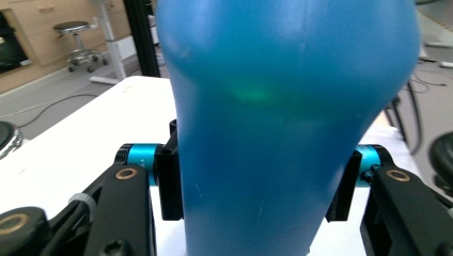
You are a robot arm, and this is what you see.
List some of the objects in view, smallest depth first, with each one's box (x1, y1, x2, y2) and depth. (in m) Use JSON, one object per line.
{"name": "black round stool", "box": [0, 122, 24, 160], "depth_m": 0.761}
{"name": "white metal stand", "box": [90, 0, 126, 84], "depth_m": 1.894}
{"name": "wooden cabinet", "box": [10, 0, 130, 65], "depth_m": 2.062}
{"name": "black round stool", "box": [53, 21, 108, 73], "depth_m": 2.401}

